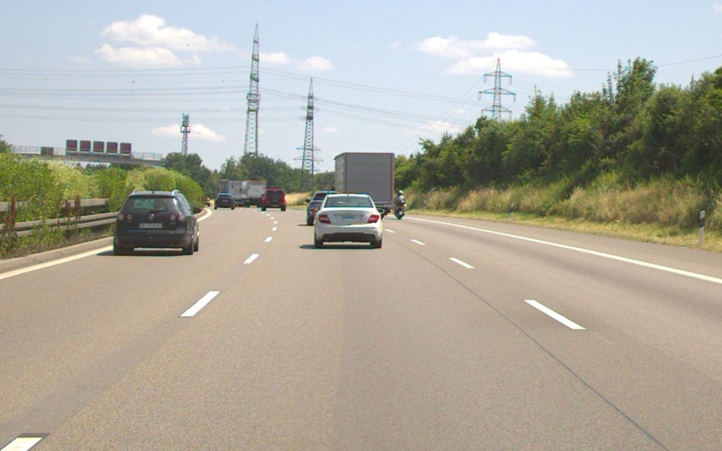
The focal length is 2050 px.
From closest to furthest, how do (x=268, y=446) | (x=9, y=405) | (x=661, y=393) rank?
1. (x=268, y=446)
2. (x=9, y=405)
3. (x=661, y=393)

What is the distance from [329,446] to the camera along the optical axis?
12282 mm

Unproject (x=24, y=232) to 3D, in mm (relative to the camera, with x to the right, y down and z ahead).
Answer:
(-6470, 138, 39607)

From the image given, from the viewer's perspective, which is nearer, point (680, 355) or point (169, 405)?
point (169, 405)

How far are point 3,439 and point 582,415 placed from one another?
157 inches

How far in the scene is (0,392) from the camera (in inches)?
604

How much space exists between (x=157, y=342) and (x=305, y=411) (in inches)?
242

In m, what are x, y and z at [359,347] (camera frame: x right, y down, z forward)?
(-0.02, 1.16, 19.64)

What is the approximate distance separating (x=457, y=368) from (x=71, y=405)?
14.3 ft

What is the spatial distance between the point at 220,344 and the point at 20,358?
8.25 ft

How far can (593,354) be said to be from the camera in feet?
62.5

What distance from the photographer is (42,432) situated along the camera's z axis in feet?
42.2

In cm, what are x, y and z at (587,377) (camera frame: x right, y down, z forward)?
(186, 124, 1682)

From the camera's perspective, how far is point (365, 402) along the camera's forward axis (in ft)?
48.3

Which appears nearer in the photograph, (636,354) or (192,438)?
(192,438)

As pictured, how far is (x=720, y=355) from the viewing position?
19.1 m

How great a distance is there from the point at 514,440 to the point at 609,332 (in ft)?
32.5

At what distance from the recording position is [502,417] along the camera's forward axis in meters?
13.8

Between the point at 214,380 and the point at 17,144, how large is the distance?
97.5 ft

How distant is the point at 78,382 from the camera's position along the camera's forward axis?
52.9ft

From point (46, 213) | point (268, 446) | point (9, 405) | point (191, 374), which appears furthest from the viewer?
point (46, 213)

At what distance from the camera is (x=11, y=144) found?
44903mm

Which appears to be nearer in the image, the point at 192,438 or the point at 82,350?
the point at 192,438
